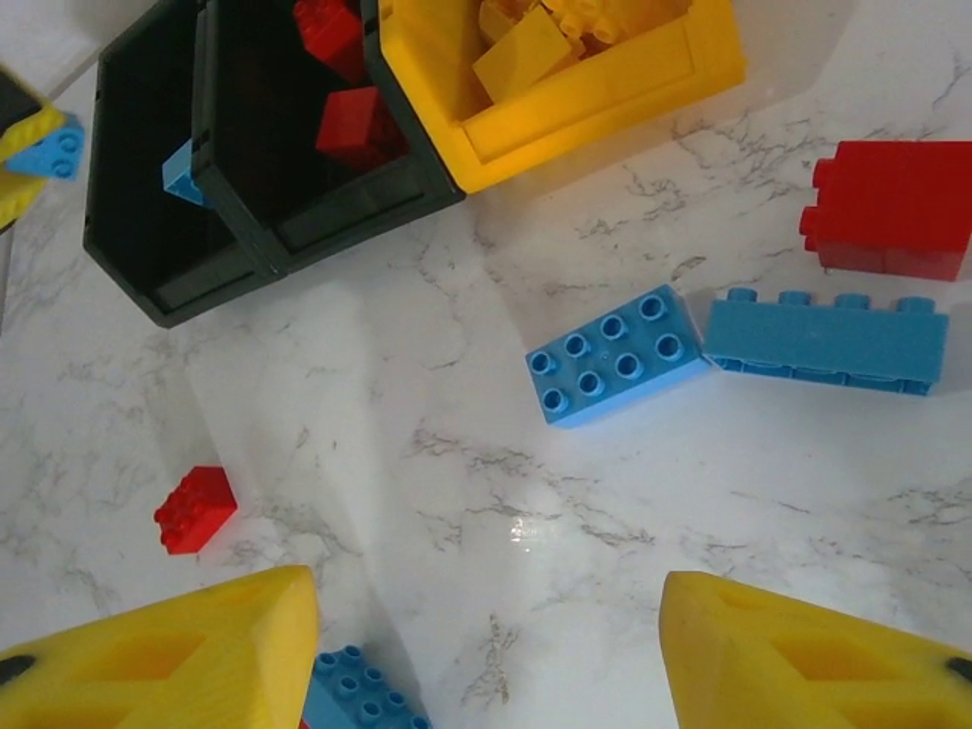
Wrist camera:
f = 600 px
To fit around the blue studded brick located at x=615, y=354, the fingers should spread 34mm.
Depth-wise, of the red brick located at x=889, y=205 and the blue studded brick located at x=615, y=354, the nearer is the red brick.
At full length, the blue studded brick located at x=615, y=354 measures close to 64mm.
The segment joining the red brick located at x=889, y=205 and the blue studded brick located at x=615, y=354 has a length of 96mm.
